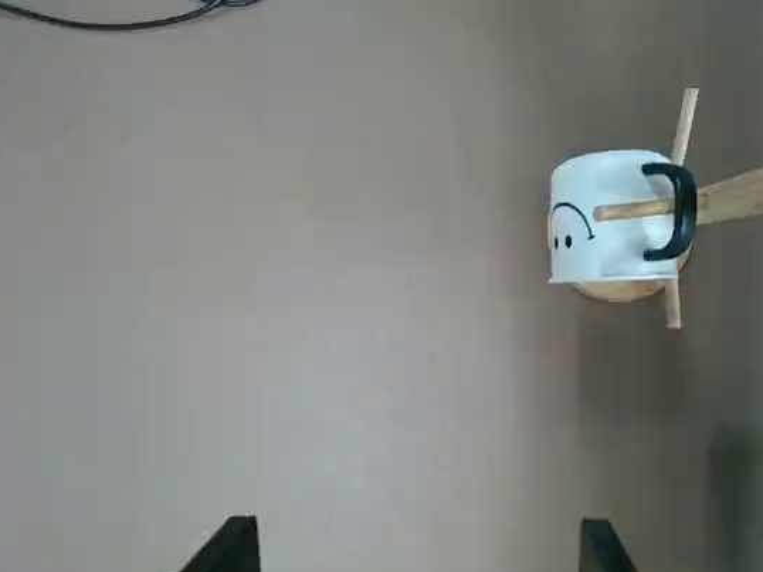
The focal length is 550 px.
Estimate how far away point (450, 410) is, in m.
0.599
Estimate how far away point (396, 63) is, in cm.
54.7
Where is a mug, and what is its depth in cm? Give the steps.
Location: (634, 249)
Edges: (550, 216), (694, 216)
Span in the image = 694 - 550 = 144 px
Physical span ~ 9.3 cm
Depth = focal length * physical span / span in the image = 550 * 9.3 / 144 = 35.5 cm
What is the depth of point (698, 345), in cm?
59.0
